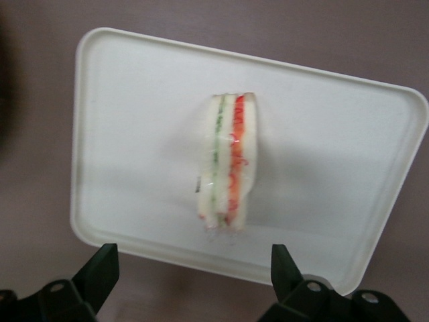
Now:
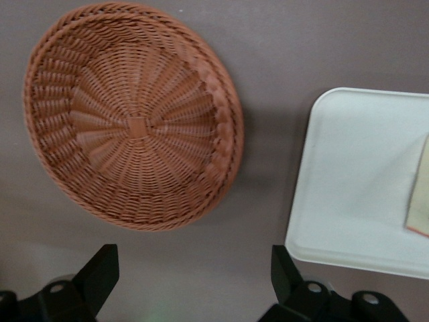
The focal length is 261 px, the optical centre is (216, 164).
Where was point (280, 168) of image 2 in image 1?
[61, 127]
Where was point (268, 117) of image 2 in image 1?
[38, 61]
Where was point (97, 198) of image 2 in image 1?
out of view
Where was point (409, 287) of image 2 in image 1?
[219, 286]
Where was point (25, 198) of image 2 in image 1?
out of view
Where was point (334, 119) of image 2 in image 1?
[110, 69]
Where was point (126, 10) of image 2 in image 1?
out of view
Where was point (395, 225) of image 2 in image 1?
[194, 208]
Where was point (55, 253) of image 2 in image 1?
out of view
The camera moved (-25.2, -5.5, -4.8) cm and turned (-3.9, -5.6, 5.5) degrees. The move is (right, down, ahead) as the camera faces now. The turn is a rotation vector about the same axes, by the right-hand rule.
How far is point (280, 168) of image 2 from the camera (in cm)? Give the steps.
In image 1: (61, 127)
Lens distortion: small
Corrected for the turn = (61, 127) rotated by (3.9, 5.6, -5.5) degrees = (89, 124)
Disparity in x = 89 - 280 = -191 px
Pixels from centre = 89 - 216 = -127 px
Depth = (focal length * move right - pixels from centre * move ahead) / disparity = (261 * (-25.2) - (-127) * (-4.8)) / (-191) = (-6577.2 - 609.6) / (-191) = -7186.8 / (-191) = 37.6 cm
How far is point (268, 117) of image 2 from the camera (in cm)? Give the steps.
In image 1: (38, 61)
Lens distortion: small
Corrected for the turn = (38, 61) rotated by (3.9, 5.6, -5.5) degrees = (60, 63)
Disparity in x = 60 - 268 = -208 px
Pixels from centre = 60 - 216 = -156 px
Depth = (focal length * move right - pixels from centre * move ahead) / disparity = (261 * (-25.2) - (-156) * (-4.8)) / (-208) = (-6577.2 - 748.8) / (-208) = -7326 / (-208) = 35.2 cm
